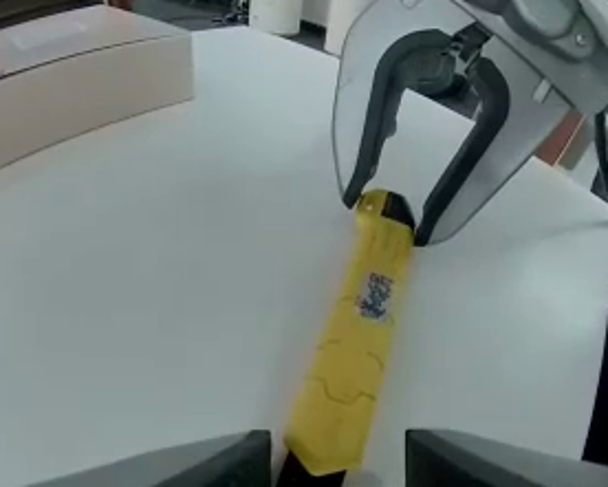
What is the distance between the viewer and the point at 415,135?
29.4 centimetres

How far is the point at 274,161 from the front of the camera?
0.23m

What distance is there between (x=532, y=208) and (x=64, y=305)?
1.029 ft

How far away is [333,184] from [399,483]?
0.17 metres

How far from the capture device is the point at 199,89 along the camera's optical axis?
30.1 centimetres

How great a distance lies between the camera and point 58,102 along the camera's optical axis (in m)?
0.20

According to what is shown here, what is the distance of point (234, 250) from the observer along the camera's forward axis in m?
0.17

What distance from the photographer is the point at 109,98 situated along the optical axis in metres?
0.23

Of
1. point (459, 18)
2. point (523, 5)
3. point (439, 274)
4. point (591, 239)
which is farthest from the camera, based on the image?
point (591, 239)

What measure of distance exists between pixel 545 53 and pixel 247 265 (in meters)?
0.17

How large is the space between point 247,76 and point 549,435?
39.0 cm

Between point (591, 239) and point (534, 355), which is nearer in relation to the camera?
point (534, 355)

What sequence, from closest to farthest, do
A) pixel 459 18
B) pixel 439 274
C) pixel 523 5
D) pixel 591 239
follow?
1. pixel 523 5
2. pixel 459 18
3. pixel 439 274
4. pixel 591 239

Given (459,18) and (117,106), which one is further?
(117,106)

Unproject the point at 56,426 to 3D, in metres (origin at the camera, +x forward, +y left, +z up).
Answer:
(0.096, 0.092, -0.064)

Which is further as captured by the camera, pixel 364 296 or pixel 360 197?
pixel 360 197

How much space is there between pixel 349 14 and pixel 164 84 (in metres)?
2.13

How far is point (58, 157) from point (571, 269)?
365 mm

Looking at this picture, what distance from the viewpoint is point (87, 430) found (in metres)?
0.10

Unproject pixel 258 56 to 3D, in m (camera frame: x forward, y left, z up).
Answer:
(0.398, 0.060, 0.239)

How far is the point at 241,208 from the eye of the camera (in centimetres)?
18.9

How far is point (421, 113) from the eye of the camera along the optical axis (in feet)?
1.10

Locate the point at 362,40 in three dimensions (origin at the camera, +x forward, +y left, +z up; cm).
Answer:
(13.9, -2.5, 9.3)
